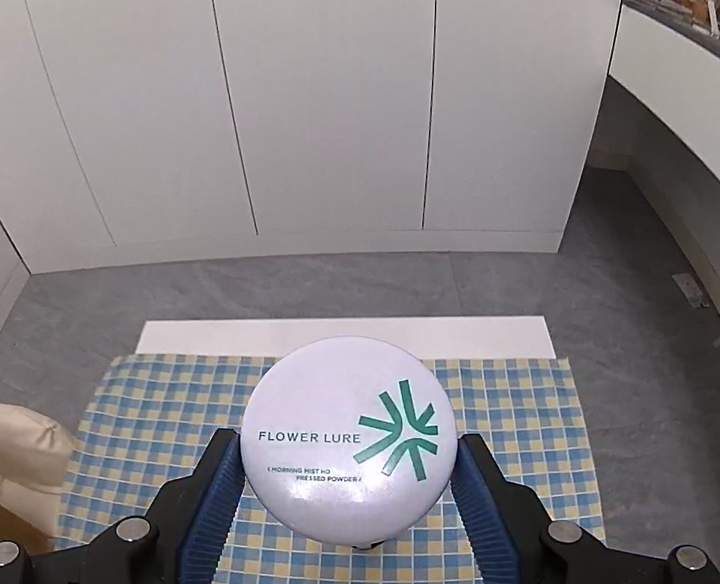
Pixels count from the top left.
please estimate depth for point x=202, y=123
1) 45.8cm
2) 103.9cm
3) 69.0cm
2

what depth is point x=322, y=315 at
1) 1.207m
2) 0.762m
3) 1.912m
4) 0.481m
1

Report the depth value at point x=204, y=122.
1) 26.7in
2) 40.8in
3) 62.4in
2

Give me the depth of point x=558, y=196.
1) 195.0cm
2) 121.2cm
2

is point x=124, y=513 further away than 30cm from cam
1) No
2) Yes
2

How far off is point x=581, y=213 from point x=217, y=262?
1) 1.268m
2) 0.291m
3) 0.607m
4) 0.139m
1

